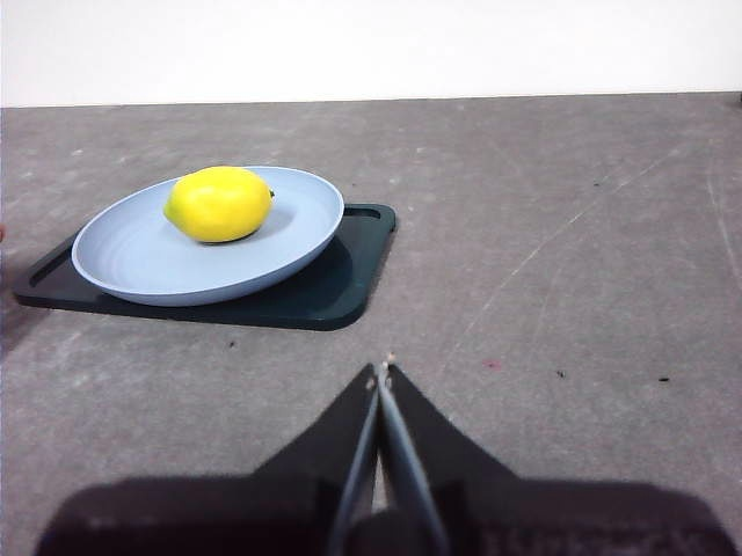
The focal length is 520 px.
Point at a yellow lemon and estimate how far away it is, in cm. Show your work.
Position in the image: (218, 203)
Endpoints: (165, 204), (271, 204)
Apparent size = 271 - 165 = 106 px
True size ~ 7.7 cm
Depth = focal length * true size / apparent size = 520 * 7.7 / 106 = 37.8 cm
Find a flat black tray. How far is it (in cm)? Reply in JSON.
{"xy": [337, 291], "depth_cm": 35.3}
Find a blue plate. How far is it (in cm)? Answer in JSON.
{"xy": [129, 256], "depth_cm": 40.1}
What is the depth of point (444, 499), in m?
0.07
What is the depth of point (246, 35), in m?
0.73
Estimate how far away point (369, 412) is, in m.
0.10
